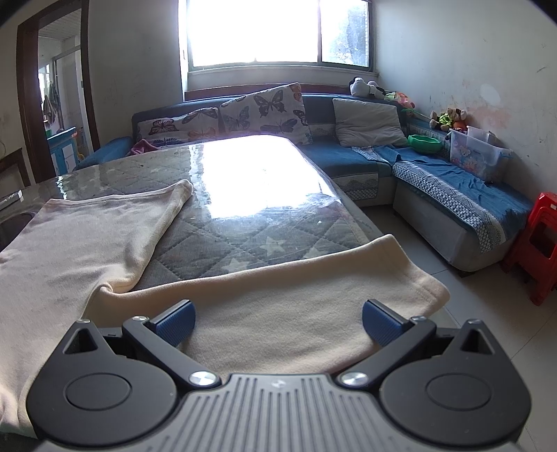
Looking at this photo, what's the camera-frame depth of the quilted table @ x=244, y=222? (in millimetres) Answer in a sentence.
Looking through the camera, the quilted table @ x=244, y=222 is about 264 mm away.
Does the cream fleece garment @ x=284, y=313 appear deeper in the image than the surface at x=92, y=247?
No
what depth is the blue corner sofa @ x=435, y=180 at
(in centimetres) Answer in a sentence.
The depth of the blue corner sofa @ x=435, y=180 is 121.4 cm.
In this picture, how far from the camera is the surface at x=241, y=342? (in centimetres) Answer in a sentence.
In this image, the depth of the surface at x=241, y=342 is roughly 14.4 cm.
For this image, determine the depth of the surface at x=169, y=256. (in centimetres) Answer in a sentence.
From the lens, the surface at x=169, y=256 is about 21.9 cm away.
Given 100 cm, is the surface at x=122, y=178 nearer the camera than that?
Yes
